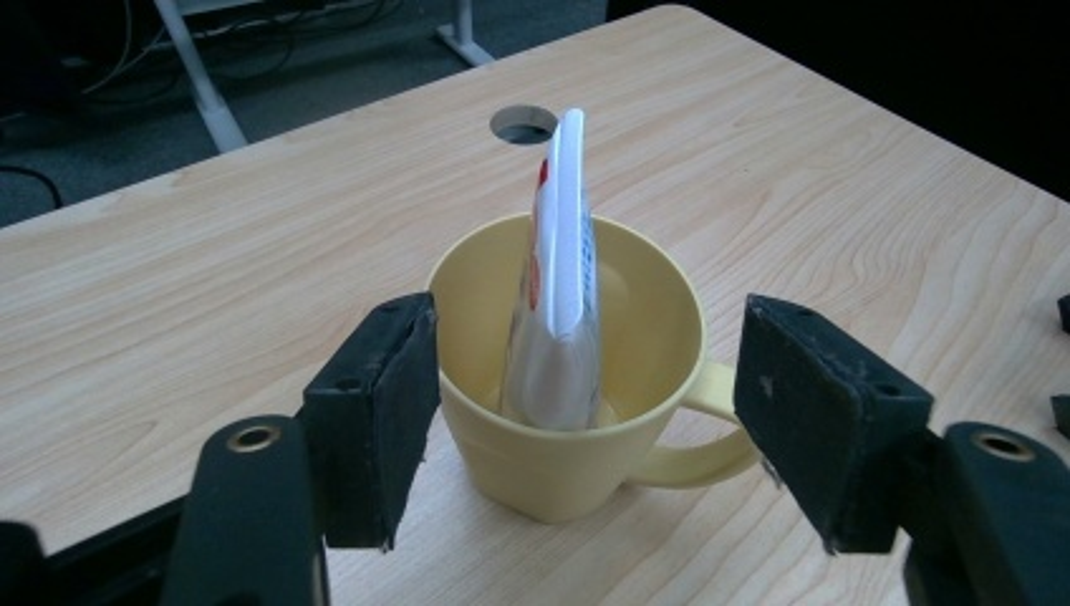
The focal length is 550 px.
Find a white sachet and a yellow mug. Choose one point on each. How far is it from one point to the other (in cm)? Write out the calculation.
White sachet: pixel (556, 347), depth ≈ 10.0 cm
Yellow mug: pixel (551, 473), depth ≈ 16.2 cm
Gap in the image plane ≈ 4.2 cm
Depth gap = 16.2 − 10.0 = 6.2 cm
Total distance = √(gap in the image plane² + depth gap²) = √(4.2² + 6.2²) = 7.5 cm
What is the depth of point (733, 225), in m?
0.34
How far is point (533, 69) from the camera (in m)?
0.44
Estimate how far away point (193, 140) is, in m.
1.40
